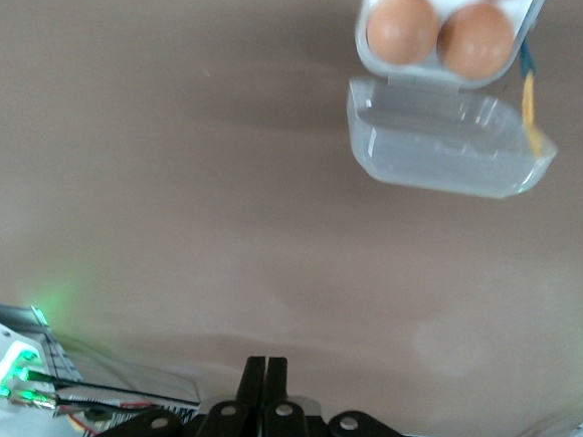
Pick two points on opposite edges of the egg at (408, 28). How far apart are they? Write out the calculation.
Physical size ≈ 4.3 cm
Edges: (368, 19), (437, 36)
Apparent size = √((437 − 368)² + (36 − 19)²) = 71 px
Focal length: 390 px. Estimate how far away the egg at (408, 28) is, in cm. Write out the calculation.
Depth = focal length × physical size / apparent size = 390 × 4.3 / 71 = 23.6 cm
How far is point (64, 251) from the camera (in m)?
0.444
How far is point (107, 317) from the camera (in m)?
0.526
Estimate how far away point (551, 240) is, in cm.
37.7
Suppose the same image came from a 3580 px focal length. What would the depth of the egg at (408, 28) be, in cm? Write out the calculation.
Depth = focal length × physical size / apparent size = 3580 × 4.3 / 71 = 216.8 cm
